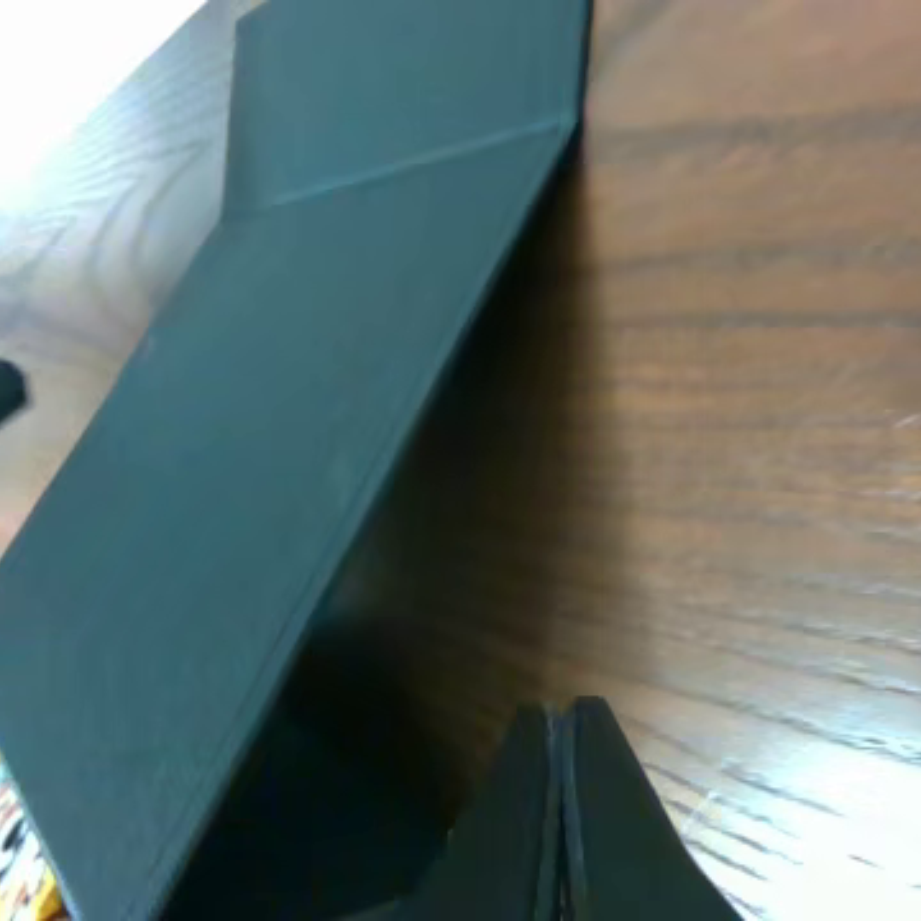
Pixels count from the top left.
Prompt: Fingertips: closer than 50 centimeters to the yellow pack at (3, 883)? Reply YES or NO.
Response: YES

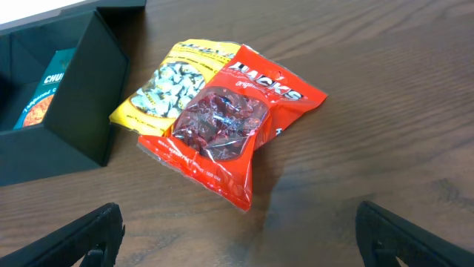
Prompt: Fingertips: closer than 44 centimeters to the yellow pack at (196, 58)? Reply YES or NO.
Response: YES

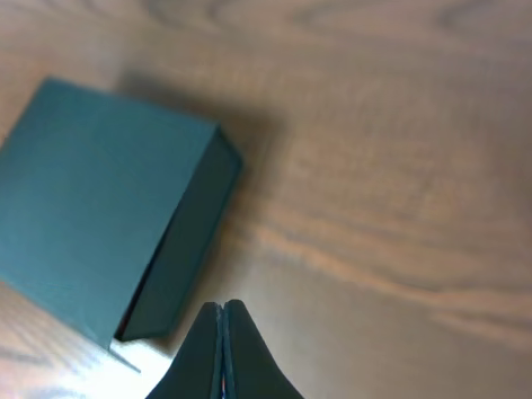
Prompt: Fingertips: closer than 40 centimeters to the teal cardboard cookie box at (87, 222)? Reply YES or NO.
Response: YES

